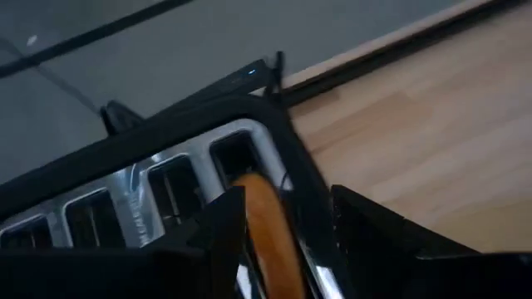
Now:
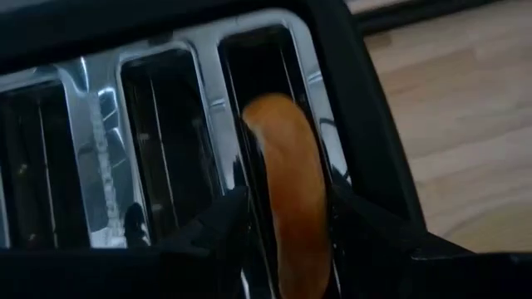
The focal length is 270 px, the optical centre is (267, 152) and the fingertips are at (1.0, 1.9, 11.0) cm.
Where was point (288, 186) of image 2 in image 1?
[265, 236]
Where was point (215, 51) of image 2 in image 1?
[206, 152]
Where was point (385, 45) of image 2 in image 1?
[335, 98]
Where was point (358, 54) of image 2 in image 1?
[291, 140]
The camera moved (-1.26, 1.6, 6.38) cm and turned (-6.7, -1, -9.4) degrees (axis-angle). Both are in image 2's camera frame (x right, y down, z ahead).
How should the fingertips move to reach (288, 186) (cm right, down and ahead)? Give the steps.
Same point in image 1: (265, 236)
Lens distortion: small
With the camera's turn undone = (265, 236) rotated by (6.7, 1, 9.4) degrees = (259, 202)
Parallax in x = 259 - 288 = -29 px
Pixels from centre = 259 - 267 = -8 px
Depth = (focal length * move right - pixels from centre * move ahead) / parallax = (270 * (-1.26) - (-8) * 6.38) / (-29) = (-340.2 - (-51.04)) / (-29) = -289.16 / (-29) = 10.0 cm
Right of the camera = (x - centre x) * depth / focal length = (288 - 267) * 10.0 / 270 = 0.8 cm
Down from the camera = (y - centre y) * depth / focal length = (186 - 152) * 10.0 / 270 = 1.3 cm
From the fingertips = (right, down, depth) - fingertips = (0.8, 1.3, 10.0) - (1.0, 1.9, 11.0) = (-0.2, -0.6, -1.0) cm
Between the fingers? yes
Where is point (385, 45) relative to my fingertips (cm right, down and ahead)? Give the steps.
Same point in image 1: (335, 98)
Lens distortion: small
With the camera's turn undone = (335, 98) rotated by (6.7, 1, 9.4) degrees = (353, 77)
Parallax in x = 353 - 385 = -32 px
Pixels from centre = 353 - 267 = 86 px
Depth = (focal length * move right - pixels from centre * move ahead) / parallax = (270 * (-1.26) - 86 * 6.38) / (-32) = (-340.2 - 548.68) / (-32) = -888.88 / (-32) = 27.8 cm
Right of the camera = (x - centre x) * depth / focal length = (385 - 267) * 27.8 / 270 = 12.1 cm
Down from the camera = (y - centre y) * depth / focal length = (45 - 152) * 27.8 / 270 = -11.0 cm
From the fingertips = (right, down, depth) - fingertips = (12.1, -11.0, 27.8) - (1.0, 1.9, 11.0) = (11.1, -12.9, 16.8) cm
Between the fingers? no
